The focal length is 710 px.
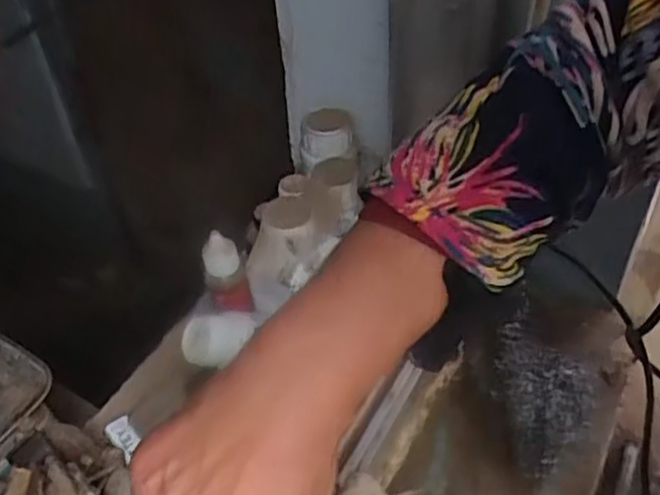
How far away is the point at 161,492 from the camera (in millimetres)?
300

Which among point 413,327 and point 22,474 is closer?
point 413,327

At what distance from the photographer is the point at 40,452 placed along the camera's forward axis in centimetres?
39.6

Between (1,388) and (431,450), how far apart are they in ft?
1.01

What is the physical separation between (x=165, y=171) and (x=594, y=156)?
130.5cm

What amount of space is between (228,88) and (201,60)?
6.4 centimetres

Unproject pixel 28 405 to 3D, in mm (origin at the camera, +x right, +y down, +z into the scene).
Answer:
(-211, 110, 492)

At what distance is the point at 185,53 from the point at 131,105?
9.75 inches

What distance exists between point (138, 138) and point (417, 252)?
4.126 feet

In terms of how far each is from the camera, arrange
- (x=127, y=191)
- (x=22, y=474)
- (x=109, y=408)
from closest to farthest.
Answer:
(x=22, y=474) < (x=109, y=408) < (x=127, y=191)

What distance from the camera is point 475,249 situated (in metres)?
0.29

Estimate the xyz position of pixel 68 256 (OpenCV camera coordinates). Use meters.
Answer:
(-0.676, 0.023, 1.823)

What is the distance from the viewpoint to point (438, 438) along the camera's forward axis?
453 mm

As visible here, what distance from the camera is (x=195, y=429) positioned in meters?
0.30

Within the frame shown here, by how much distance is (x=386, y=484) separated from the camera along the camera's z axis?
433 mm

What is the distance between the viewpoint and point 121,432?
439 mm

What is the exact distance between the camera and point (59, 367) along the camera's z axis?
2084mm

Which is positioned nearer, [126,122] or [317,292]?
[317,292]

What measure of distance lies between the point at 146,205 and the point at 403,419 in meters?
1.28

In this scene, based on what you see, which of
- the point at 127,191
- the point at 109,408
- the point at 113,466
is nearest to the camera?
the point at 113,466

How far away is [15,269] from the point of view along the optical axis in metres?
1.86

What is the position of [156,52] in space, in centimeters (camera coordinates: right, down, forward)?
(-30.6, -34.3, 124.1)

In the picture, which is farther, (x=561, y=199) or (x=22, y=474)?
(x=22, y=474)
